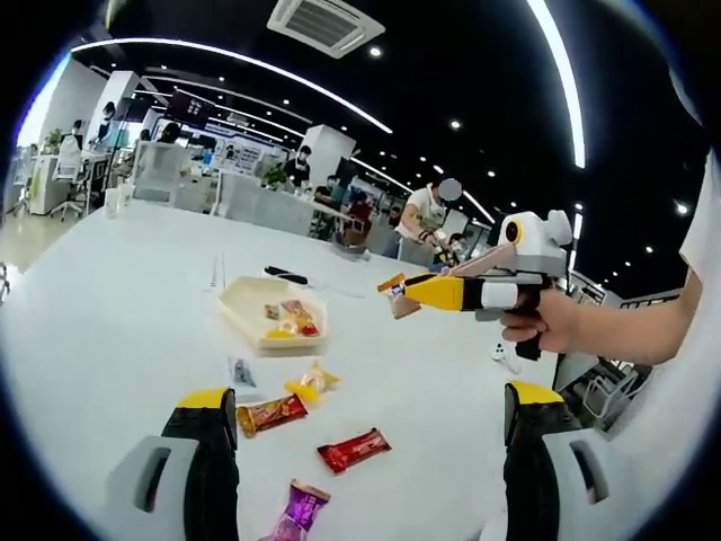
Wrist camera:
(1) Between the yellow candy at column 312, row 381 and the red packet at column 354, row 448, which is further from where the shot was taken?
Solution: The yellow candy.
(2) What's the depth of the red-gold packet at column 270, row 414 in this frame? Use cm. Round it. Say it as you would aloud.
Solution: Twenty-two centimetres.
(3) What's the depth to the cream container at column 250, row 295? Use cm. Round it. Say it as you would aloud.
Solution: Forty-four centimetres.
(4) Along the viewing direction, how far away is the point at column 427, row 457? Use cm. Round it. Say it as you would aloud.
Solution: Twenty-five centimetres.
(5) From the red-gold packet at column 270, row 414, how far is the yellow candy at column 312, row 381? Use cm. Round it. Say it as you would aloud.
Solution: Eight centimetres.
